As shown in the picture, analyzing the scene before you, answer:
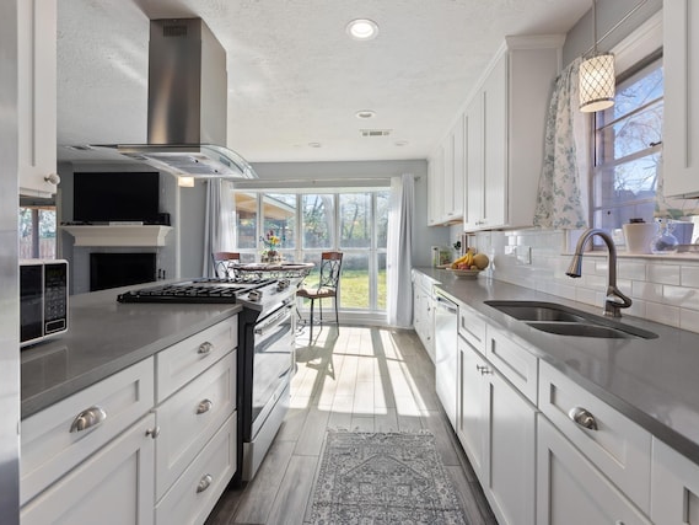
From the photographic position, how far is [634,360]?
0.89 metres

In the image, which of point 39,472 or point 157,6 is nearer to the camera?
point 39,472

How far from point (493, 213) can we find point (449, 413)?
1.33m

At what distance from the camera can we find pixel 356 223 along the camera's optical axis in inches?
217

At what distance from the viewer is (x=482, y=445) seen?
158 cm

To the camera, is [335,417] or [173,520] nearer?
[173,520]

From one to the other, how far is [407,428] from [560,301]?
48.7 inches

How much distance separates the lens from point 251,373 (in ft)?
5.76

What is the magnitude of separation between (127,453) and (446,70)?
2.74m

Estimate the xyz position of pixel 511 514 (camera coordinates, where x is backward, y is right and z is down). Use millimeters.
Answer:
(-1254, 578, 895)

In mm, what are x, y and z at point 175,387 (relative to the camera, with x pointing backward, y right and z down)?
(-1203, -581, 418)

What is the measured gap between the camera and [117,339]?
3.46ft

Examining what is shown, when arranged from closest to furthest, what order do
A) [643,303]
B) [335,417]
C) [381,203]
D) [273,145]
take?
1. [643,303]
2. [335,417]
3. [273,145]
4. [381,203]

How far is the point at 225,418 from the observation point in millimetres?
1618

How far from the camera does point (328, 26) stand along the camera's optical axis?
2031mm

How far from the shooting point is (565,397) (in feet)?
3.04

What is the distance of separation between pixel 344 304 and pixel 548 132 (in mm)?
3968

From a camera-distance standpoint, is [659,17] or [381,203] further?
[381,203]

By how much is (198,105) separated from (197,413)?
5.43 ft

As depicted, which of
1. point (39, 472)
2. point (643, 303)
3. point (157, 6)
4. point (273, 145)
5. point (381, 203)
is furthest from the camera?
point (381, 203)

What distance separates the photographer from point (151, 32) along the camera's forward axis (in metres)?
2.04

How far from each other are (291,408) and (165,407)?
162cm

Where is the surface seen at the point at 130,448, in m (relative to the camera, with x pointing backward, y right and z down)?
(-0.98, -0.59, 0.50)
